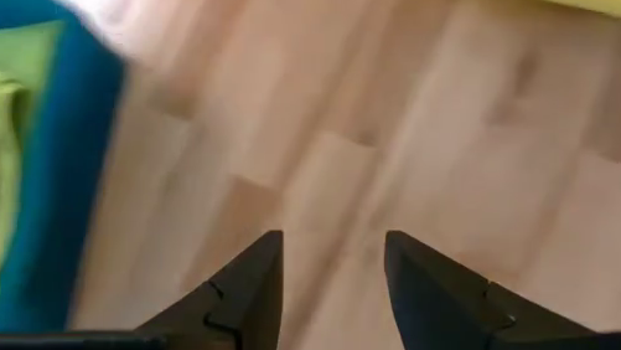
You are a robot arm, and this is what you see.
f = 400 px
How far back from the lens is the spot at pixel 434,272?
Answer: approximately 7.9cm
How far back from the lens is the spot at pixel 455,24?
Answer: approximately 24.2cm
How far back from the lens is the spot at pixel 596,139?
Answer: approximately 21.6cm
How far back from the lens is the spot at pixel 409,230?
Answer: approximately 23.3cm
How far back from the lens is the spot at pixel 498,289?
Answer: approximately 7.2cm
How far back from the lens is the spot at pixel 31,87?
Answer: approximately 24.5cm
